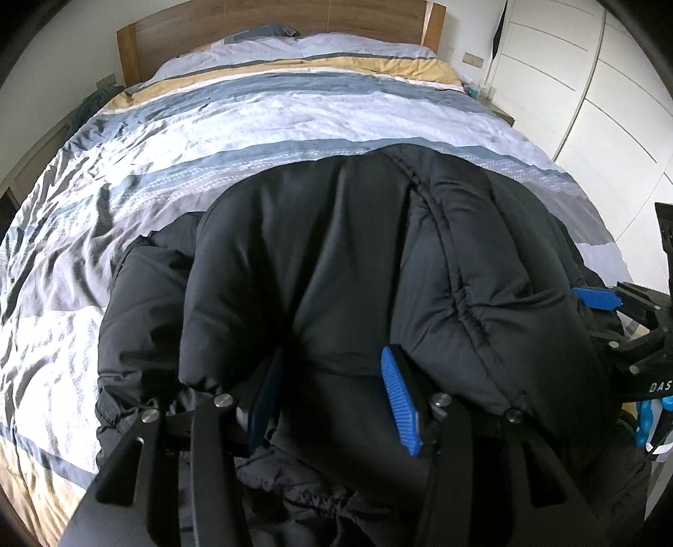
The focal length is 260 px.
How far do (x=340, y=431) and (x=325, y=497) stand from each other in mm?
43

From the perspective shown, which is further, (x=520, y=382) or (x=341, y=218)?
(x=341, y=218)

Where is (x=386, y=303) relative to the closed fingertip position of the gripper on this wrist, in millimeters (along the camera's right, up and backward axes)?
(27, 24, -1)

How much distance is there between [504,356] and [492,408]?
0.023 meters

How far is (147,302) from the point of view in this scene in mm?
119

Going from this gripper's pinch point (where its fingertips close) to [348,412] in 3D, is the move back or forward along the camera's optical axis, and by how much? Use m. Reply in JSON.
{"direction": "back", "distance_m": 0.022}

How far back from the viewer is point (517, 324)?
0.095 m

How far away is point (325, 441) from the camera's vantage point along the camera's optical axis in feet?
0.341

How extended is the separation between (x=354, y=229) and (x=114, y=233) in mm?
356

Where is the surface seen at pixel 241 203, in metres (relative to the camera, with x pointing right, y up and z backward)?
(-0.053, 0.046, -0.135)

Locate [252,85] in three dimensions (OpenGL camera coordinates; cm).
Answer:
(-26.1, 62.7, -61.3)

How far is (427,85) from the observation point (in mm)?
829

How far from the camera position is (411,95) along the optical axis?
0.637m

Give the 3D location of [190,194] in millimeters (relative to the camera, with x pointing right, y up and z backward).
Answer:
(-203, 125, -308)

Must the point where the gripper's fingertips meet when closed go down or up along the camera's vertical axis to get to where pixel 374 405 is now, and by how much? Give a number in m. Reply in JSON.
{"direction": "down", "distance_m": 0.022}

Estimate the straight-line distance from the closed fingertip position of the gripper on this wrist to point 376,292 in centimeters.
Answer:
3.7

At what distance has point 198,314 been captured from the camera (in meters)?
0.102

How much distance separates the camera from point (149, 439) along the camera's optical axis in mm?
50

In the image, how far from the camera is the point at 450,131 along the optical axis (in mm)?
478

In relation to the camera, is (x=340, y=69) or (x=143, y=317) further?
(x=340, y=69)

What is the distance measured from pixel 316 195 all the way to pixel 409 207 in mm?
56

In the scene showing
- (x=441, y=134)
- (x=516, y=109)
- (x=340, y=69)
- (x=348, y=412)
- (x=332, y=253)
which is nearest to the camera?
(x=348, y=412)

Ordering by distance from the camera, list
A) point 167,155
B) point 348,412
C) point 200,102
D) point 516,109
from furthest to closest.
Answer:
1. point 516,109
2. point 200,102
3. point 167,155
4. point 348,412

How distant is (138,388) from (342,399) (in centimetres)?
11.1

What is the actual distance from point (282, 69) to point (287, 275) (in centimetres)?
108.2

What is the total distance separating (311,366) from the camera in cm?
12.3

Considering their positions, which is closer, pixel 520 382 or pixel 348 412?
pixel 520 382
